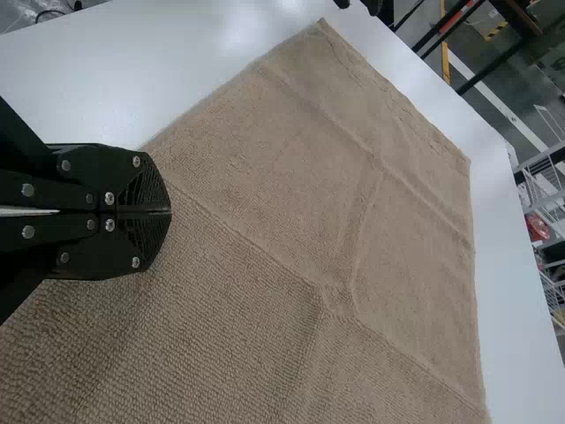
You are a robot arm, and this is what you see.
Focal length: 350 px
Say the depth of the point at (545,192). Give it in millimetres.
Answer:
1310 mm.
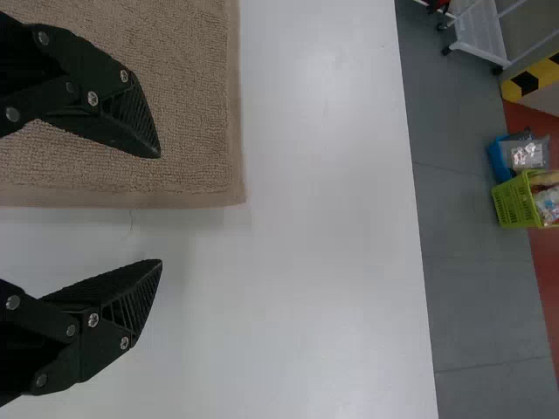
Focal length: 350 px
Say the depth of the point at (499,64). Give it in millimetres.
Answer:
1846 mm.
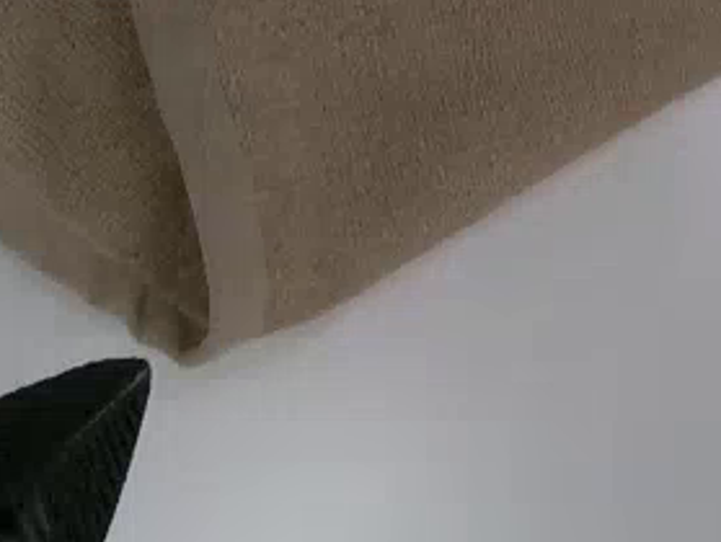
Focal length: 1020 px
Say the depth of the point at (476,360). Give it in millimetres.
Answer:
346 mm.
